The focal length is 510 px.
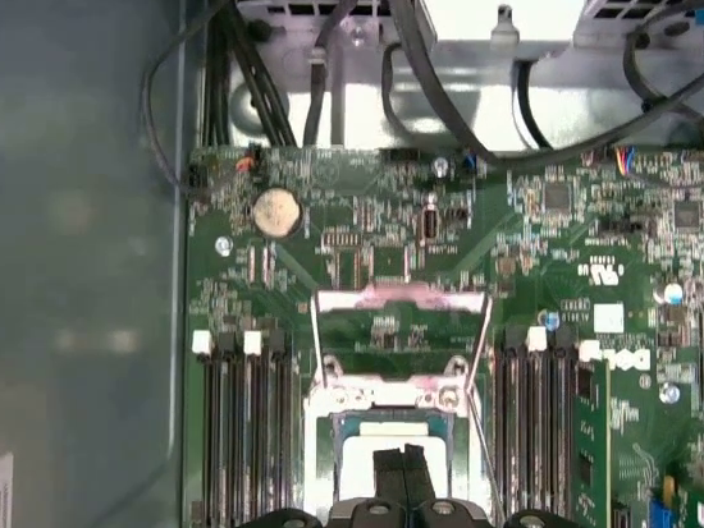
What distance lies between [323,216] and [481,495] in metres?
0.138

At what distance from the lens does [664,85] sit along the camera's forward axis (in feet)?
0.768

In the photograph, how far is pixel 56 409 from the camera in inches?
5.38

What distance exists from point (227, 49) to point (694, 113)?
0.212 m

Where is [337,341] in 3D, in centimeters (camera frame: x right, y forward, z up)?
(-0.6, 22.1, -3.4)

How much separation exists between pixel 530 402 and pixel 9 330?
18.7 cm

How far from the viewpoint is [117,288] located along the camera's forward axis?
170 mm

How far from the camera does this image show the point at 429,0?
0.469 ft

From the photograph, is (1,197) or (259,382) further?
(259,382)

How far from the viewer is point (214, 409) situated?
21.8cm

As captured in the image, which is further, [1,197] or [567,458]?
[567,458]

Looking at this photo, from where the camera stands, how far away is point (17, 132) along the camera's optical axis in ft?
0.398

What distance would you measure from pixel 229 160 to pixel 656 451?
0.741 ft

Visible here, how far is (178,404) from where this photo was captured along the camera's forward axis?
0.719 feet

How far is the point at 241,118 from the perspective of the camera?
0.795ft

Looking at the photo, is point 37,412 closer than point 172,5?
Yes

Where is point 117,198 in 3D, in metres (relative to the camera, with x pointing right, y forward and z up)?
(-0.077, 0.169, 0.021)

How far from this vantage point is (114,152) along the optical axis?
0.167 meters

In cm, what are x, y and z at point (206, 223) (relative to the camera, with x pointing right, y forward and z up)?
(-6.3, 22.5, 1.8)

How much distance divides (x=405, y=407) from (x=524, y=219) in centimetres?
9.7

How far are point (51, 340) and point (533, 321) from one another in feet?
0.585
